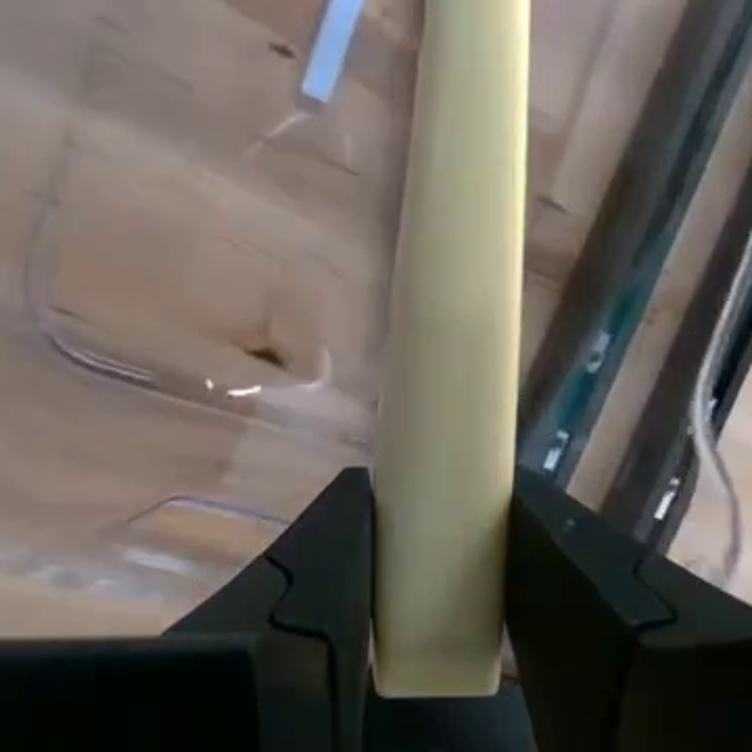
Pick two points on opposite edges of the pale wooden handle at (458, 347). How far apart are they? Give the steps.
Real span: about 1.8 cm
Opposite edges: (389, 344), (516, 350)
Apparent span = sqrt((516 - 389)^2 + (350 - 344)^2) = 127 px
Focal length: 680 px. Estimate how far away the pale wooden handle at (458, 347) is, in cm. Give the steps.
Distance = focal length * real span / apparent span = 680 * 1.8 / 127 = 9.6 cm
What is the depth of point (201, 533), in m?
0.220
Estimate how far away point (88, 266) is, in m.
0.194
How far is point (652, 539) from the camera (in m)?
0.261
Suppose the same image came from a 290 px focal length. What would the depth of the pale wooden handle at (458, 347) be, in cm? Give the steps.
Distance = focal length * real span / apparent span = 290 * 1.8 / 127 = 4.1 cm
